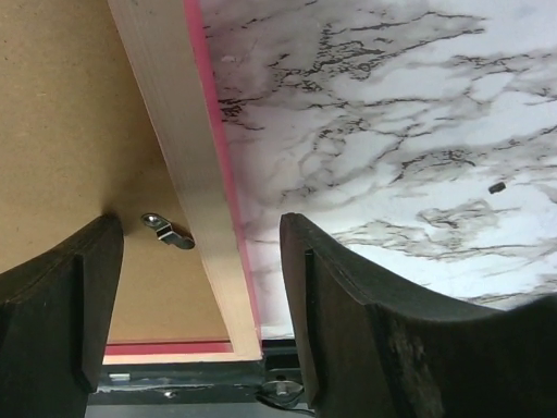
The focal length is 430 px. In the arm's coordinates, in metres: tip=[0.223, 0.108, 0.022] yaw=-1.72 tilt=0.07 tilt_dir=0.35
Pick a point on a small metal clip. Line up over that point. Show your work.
Small metal clip: at (170, 235)
Going straight down, the gripper lands at: (200, 224)
Error right in the picture ≈ -0.012 m
Error up in the picture ≈ -0.008 m
Picture right, in the arm's axes = (cos(yaw), sin(yaw)) = (cos(-1.72), sin(-1.72)) = (-0.149, -0.989)
Picture up, in the arm's axes = (-sin(yaw), cos(yaw)) = (0.989, -0.149)
Move = error right × picture right + error up × picture up = -0.012 × (-0.149, -0.989) + (-0.008) × (0.989, -0.149) = (-0.006, 0.013) m
Target = tip + move = (0.223, 0.108) + (-0.006, 0.013) = (0.217, 0.121) m
Distance to move = √((-0.006)² + 0.013²) = 0.014 m
Lined up to begin with (within 0.02 m)? 0.014 < 0.02, so yes
